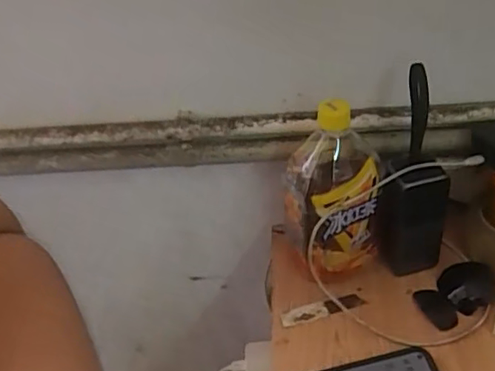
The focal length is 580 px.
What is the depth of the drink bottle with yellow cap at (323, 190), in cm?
59.5
